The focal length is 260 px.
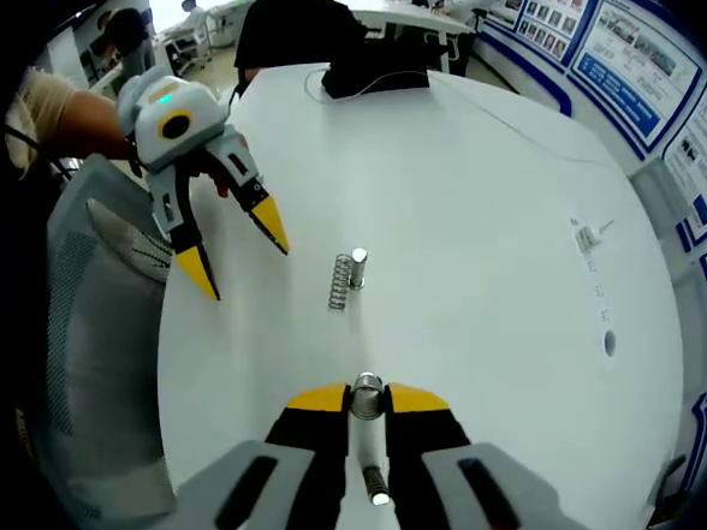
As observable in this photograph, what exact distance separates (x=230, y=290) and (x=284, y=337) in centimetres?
7.6

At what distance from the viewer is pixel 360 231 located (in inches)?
10.72

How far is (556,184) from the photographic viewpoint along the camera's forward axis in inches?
13.38

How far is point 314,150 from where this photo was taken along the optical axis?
0.33 m

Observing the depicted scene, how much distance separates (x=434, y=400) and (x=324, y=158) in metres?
0.32

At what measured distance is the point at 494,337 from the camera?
22.7 centimetres

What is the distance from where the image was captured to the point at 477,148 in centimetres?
35.2

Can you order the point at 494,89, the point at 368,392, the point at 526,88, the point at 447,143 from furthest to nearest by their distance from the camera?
the point at 526,88 → the point at 494,89 → the point at 447,143 → the point at 368,392

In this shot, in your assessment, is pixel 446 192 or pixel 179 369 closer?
pixel 179 369

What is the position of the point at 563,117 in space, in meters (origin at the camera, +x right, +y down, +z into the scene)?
(0.682, -0.496, 0.509)

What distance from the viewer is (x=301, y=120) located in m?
0.36

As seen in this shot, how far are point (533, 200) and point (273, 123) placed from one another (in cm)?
43.5

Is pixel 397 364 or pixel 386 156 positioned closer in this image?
pixel 397 364

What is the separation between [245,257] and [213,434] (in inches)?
7.39

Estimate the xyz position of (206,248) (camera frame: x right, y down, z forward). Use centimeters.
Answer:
(-17.0, -1.9, 25.7)

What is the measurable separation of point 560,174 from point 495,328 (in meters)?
0.38

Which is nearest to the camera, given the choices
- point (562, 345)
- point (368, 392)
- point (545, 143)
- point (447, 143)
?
point (368, 392)

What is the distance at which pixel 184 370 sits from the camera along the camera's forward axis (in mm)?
199

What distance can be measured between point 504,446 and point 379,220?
28.7cm

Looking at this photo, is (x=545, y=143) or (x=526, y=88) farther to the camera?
(x=526, y=88)

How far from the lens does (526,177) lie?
33.5 cm

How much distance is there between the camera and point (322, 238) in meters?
0.27

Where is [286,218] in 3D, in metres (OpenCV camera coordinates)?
(-0.076, -0.053, 0.276)
